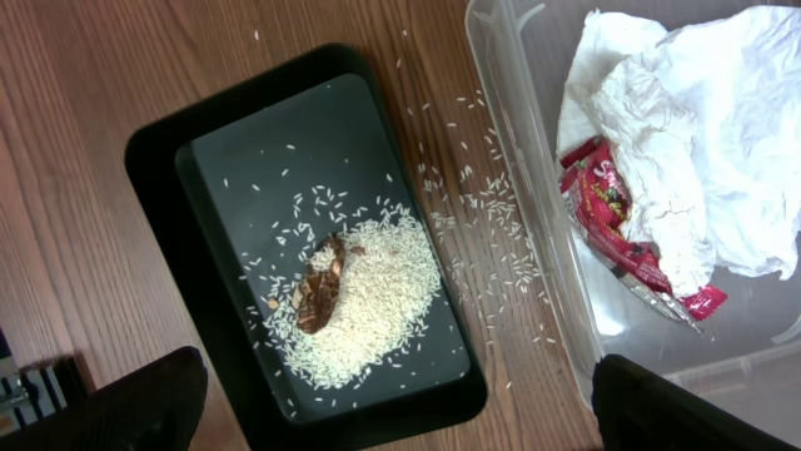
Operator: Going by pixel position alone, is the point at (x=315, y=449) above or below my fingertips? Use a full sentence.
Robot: The point at (x=315, y=449) appears below the fingertips in the camera image.
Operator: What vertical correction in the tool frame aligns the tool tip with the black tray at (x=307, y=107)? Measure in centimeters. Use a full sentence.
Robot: The up/down move of the end effector in its own frame that lines it up with the black tray at (x=307, y=107) is 2.1 centimeters up.
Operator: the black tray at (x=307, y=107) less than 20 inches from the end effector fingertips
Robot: Yes
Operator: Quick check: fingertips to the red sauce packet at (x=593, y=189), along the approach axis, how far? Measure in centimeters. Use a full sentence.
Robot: The along-axis distance from the fingertips to the red sauce packet at (x=593, y=189) works out to 17.6 centimeters.
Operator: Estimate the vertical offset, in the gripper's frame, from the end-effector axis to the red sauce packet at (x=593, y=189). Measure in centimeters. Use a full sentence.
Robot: The TCP, moving up or down in the gripper frame to center on the red sauce packet at (x=593, y=189), needs to go 2.1 centimeters down.
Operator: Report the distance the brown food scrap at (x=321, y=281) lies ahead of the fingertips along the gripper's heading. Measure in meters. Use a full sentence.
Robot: Projected onto the approach axis, the distance from the fingertips to the brown food scrap at (x=321, y=281) comes to 0.178 meters.
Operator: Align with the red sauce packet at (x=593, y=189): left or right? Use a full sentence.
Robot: To reach the red sauce packet at (x=593, y=189), the hand has to go right.
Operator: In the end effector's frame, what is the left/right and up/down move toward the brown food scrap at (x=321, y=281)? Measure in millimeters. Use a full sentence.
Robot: To center the brown food scrap at (x=321, y=281) on the tool axis, the gripper moves 59 millimeters left and 93 millimeters down.
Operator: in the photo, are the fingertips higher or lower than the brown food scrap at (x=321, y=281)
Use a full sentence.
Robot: The fingertips are lower in the photo.
